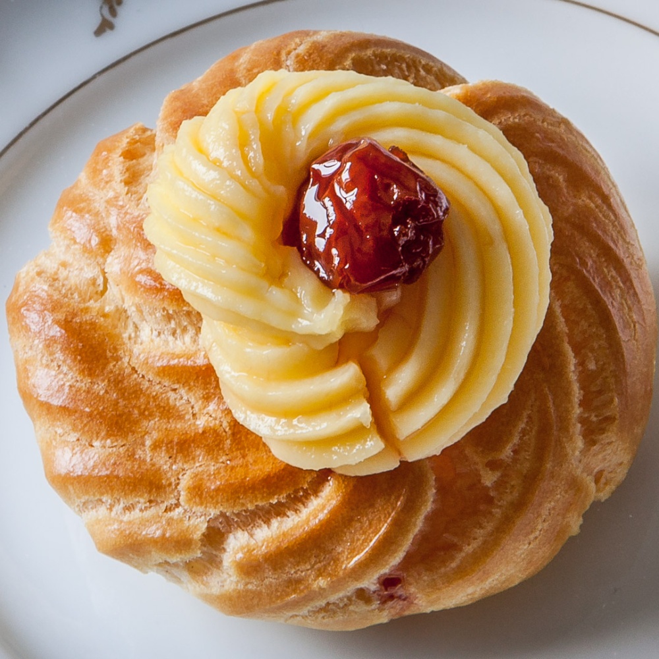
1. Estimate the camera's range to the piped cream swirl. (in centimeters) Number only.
15.2
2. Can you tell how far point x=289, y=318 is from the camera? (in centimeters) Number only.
15.3
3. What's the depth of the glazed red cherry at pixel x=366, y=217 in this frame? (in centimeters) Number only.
15.0
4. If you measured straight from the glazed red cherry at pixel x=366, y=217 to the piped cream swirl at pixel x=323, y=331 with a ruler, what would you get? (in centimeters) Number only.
1.5
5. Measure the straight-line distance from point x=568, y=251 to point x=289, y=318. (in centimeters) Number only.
4.5
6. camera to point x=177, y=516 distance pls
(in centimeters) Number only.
17.2
